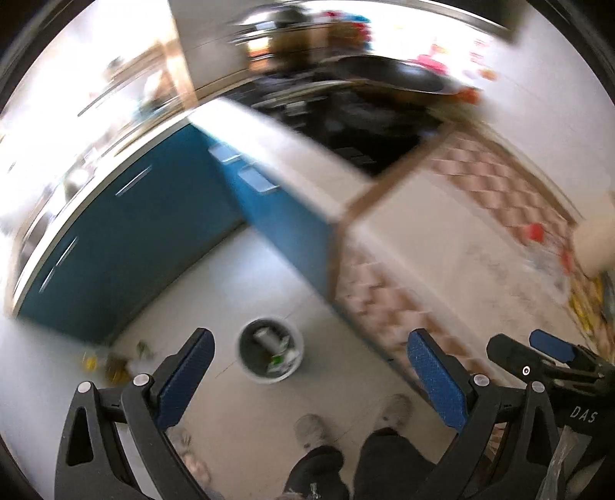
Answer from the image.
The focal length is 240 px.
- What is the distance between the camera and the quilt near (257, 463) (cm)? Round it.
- I don't see the quilt anywhere in the frame.
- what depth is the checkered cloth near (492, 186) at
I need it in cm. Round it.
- Its depth is about 40cm.
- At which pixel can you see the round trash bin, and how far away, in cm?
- (270, 356), 91cm
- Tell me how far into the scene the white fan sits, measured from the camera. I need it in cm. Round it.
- This photo doesn't show any white fan.
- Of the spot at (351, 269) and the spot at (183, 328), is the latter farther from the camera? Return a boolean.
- True
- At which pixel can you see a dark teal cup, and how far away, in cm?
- I don't see any dark teal cup in this image.
